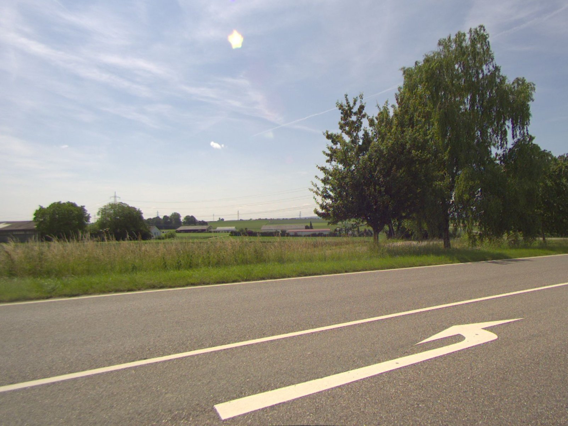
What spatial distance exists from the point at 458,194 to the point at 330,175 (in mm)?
9378

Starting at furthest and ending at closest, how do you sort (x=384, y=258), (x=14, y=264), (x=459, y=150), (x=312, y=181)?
(x=459, y=150) → (x=312, y=181) → (x=384, y=258) → (x=14, y=264)

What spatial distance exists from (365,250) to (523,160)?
50.7 feet

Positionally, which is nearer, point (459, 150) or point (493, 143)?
point (459, 150)

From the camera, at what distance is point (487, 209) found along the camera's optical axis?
1981 cm

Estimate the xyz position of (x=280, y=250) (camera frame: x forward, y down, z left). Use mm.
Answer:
(11979, 1217, 93)

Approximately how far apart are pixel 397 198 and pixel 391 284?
34.0ft

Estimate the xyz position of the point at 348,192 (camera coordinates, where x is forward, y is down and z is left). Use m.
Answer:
(16.82, -0.97, -3.15)

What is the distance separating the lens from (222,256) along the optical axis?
426 inches

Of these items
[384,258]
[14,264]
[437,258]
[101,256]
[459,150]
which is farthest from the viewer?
[459,150]

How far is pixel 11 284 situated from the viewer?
23.4 feet

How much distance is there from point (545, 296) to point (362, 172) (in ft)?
34.1

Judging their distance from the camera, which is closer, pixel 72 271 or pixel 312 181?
pixel 72 271

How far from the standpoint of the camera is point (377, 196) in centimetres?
1566

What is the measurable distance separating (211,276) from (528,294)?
6.88 meters

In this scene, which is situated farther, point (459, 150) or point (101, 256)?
point (459, 150)

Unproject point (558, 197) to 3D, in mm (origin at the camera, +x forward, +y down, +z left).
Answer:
(25440, -1167, -21106)

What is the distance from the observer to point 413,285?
7669 mm

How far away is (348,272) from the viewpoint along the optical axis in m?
9.48

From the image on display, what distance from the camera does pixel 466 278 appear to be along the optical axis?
8580 millimetres

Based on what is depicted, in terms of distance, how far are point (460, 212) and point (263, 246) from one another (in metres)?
15.4

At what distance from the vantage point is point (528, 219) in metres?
21.7

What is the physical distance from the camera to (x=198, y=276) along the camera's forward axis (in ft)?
27.8
